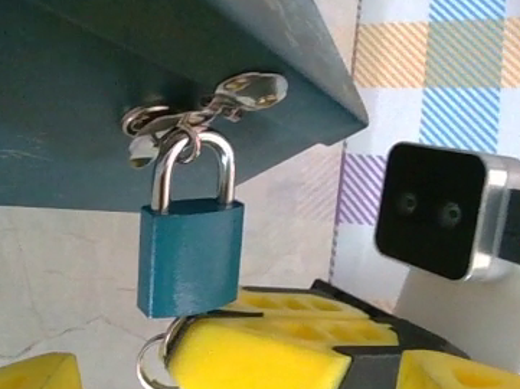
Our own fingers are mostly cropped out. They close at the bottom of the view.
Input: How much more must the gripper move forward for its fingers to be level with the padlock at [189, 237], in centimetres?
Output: 3.4 centimetres
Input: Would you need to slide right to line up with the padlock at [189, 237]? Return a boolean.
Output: false
